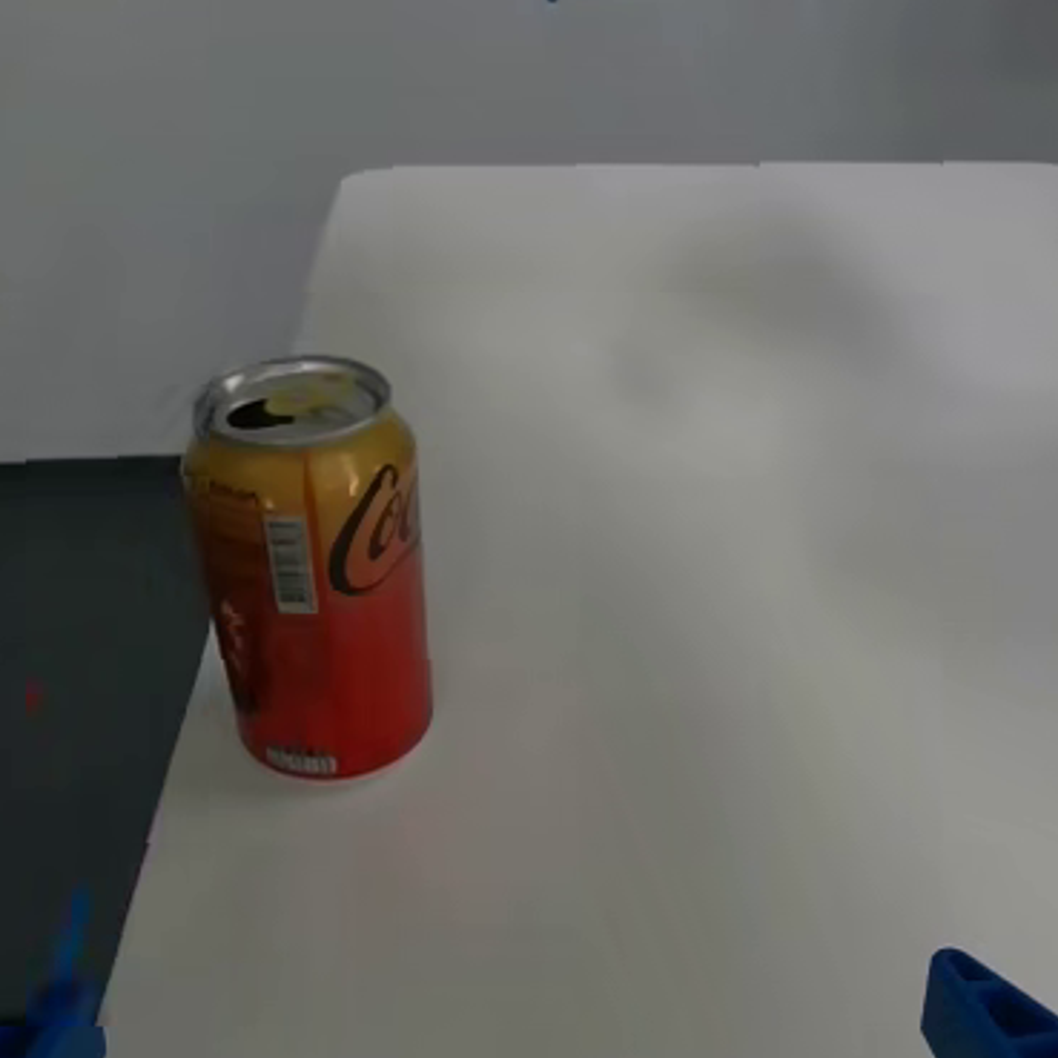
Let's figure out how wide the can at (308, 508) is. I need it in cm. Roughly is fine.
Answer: Around 6 cm across.
